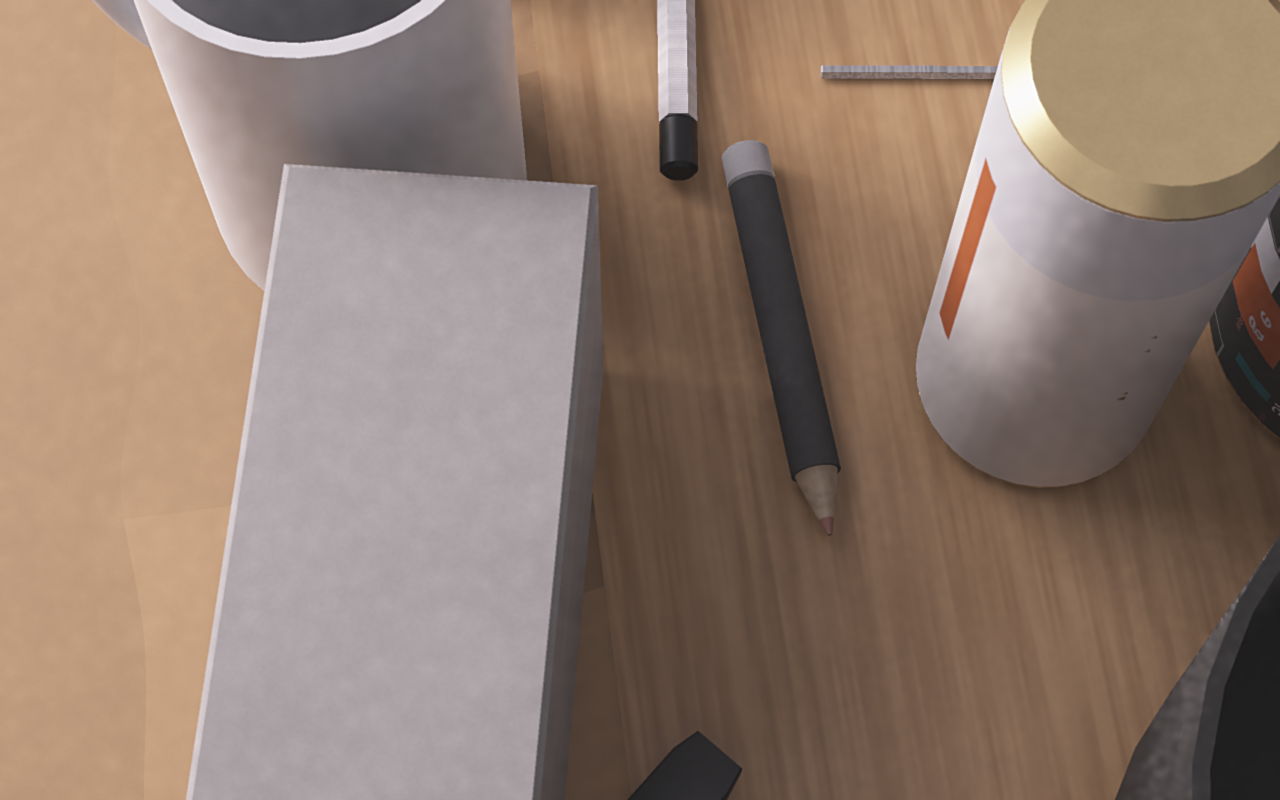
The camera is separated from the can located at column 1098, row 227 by 38 centimetres.
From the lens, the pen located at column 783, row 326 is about 49 centimetres away.
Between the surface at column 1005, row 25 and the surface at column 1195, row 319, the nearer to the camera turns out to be the surface at column 1195, row 319.
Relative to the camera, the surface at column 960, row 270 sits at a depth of 43 centimetres.
